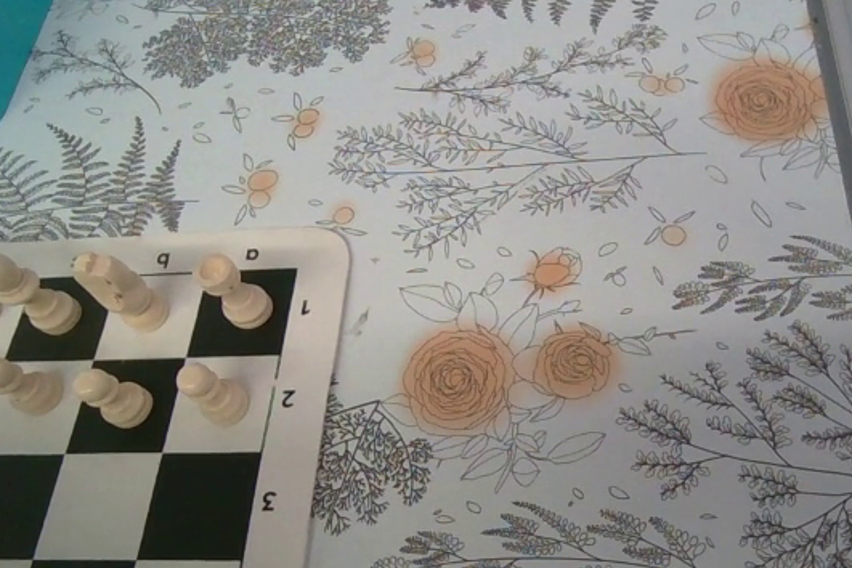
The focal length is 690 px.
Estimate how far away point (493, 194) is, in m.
0.28
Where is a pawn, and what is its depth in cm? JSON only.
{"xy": [222, 397], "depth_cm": 23.6}
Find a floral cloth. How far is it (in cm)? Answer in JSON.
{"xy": [608, 493], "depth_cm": 22.5}
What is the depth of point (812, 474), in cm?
22.2
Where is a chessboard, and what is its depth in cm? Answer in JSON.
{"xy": [28, 517], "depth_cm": 23.7}
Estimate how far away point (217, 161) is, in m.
0.30
